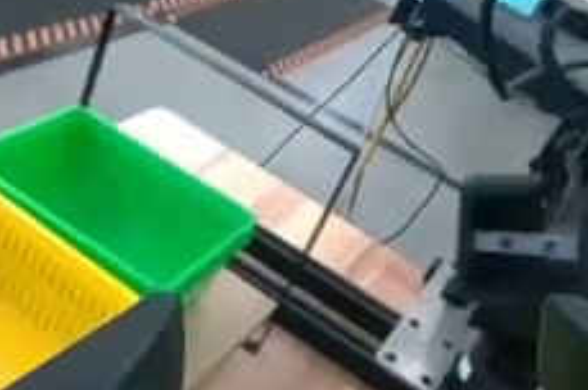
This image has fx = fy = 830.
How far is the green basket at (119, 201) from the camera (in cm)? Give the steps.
True size ≈ 16.6 cm
Opposite edges: (8, 132), (220, 268)
Size in pixels = √((220 − 8)² + (268 − 132)²) = 252 px
Distance from the camera = focal length × true size ÷ size in pixels = 830 × 16.6 ÷ 252 = 54.7 cm
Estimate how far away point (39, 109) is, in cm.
244.1
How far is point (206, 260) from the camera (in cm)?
49.5
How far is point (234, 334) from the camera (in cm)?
56.2
